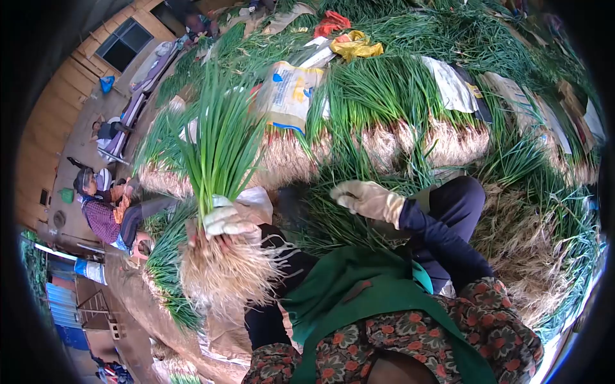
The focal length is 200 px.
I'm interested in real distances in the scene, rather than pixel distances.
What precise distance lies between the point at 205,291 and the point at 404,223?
0.333 m

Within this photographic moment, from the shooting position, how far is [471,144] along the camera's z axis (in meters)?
0.630

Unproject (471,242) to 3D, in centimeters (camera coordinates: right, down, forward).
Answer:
(62.3, 19.7, 58.1)

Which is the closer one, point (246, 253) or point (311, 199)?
point (246, 253)

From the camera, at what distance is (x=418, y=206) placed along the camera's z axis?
31.0 centimetres

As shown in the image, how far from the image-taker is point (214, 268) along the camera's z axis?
237mm

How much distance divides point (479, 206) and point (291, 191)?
783mm

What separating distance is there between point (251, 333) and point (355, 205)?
34.0 cm

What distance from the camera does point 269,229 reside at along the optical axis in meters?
0.535

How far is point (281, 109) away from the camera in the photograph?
750 mm

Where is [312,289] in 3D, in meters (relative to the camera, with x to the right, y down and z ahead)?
(-0.006, 0.232, 0.433)

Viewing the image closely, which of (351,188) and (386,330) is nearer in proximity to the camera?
(386,330)

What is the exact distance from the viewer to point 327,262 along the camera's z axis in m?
0.467

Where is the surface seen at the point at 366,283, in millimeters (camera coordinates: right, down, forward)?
(89, 158, 307)

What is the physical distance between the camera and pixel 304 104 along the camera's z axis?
0.800 metres

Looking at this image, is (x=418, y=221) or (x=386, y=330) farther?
(x=418, y=221)

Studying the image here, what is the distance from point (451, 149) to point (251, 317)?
0.868m

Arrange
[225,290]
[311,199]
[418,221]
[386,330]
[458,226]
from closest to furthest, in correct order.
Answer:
[386,330] → [225,290] → [418,221] → [458,226] → [311,199]

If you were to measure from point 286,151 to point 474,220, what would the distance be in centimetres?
67.1

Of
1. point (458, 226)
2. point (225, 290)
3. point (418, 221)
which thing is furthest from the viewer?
point (458, 226)

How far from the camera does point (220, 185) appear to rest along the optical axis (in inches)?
12.80

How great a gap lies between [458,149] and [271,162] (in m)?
0.775

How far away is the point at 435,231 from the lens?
0.284 metres
